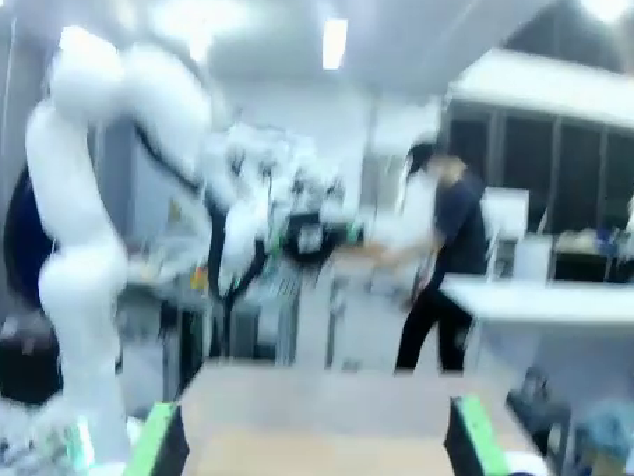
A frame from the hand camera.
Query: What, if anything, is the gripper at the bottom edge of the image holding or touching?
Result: Nothing visible.
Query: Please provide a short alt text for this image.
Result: A blurred view from a robot's gripper shows a laboratory-like room with robotic equipment and a person.
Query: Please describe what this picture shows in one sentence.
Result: The picture is a blurred view of a bright indoor workspace, with a large white robot arm on the left, a person in dark clothing standing in the background, and a pale tabletop in the foreground.
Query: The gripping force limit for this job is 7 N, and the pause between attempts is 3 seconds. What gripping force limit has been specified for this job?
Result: The specified gripping force limit is 7 N.
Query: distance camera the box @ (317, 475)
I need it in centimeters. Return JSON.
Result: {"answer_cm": 60.7}
